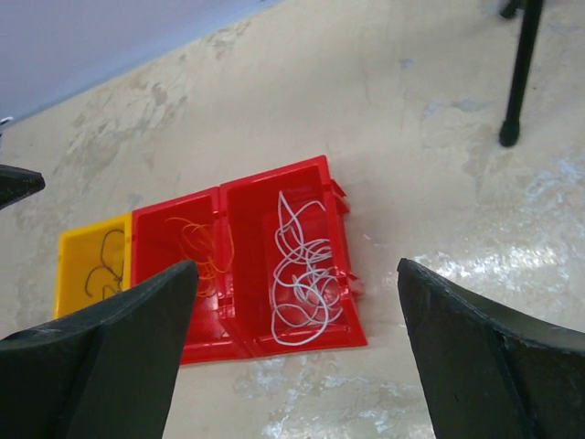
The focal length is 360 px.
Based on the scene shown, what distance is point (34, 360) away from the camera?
0.059m

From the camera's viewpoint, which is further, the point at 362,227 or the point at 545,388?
the point at 362,227

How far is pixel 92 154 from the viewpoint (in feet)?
1.953

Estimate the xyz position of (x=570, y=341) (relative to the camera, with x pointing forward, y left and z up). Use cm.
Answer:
(6.4, -4.9, -2.1)

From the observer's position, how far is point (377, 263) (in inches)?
14.95

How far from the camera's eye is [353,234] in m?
0.398

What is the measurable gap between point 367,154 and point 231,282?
210mm

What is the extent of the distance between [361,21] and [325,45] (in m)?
0.054

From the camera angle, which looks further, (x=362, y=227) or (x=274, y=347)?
(x=362, y=227)

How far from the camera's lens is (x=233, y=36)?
542 mm

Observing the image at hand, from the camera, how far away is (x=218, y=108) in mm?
516

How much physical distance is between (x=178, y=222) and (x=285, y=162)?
150 millimetres

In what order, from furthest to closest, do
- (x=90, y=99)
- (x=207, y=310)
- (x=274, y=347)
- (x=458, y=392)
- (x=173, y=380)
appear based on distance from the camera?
(x=90, y=99)
(x=207, y=310)
(x=274, y=347)
(x=173, y=380)
(x=458, y=392)

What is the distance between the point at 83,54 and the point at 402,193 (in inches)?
23.38

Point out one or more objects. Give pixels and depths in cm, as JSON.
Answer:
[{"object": "black stand", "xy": [521, 74], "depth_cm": 29.9}]

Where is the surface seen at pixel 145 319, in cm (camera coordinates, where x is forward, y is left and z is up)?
(10.1, 4.3, -2.7)

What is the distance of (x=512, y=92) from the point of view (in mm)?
316

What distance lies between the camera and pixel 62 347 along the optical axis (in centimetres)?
6.6
